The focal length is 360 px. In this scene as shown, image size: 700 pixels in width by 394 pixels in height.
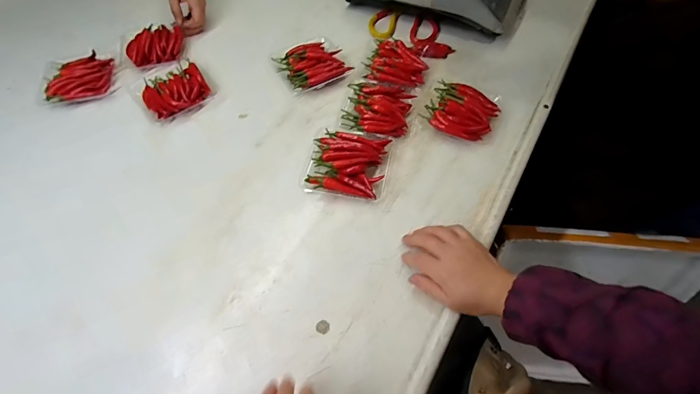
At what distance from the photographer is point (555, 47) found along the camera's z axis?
709 millimetres

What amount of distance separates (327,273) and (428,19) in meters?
0.60

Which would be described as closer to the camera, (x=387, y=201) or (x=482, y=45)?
(x=387, y=201)

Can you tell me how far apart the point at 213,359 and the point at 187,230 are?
187 mm

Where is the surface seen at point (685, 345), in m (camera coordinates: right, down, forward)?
(0.256, 0.113, 0.275)

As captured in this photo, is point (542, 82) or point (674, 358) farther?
point (542, 82)

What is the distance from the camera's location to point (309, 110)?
630 millimetres

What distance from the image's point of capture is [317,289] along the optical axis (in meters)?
0.47

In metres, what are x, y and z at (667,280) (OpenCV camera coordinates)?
(0.704, 0.185, 0.798)

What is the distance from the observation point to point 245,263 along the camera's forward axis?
19.03 inches

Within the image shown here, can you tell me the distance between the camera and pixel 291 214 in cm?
51.6

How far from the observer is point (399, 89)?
628mm

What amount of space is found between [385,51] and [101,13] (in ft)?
2.02

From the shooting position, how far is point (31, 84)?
0.68 metres

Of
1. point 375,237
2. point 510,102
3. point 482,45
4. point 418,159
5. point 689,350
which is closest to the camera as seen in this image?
point 689,350

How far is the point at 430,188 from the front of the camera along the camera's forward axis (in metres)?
0.55

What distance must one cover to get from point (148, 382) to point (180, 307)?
85mm

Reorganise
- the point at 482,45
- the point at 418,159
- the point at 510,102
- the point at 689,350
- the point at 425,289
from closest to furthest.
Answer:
the point at 689,350 → the point at 425,289 → the point at 418,159 → the point at 510,102 → the point at 482,45

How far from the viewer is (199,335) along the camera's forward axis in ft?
1.42

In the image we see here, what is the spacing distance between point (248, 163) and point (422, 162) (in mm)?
280

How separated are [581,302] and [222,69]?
2.145 ft

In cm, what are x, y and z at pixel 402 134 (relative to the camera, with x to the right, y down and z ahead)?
(8.7, -10.4, 59.9)
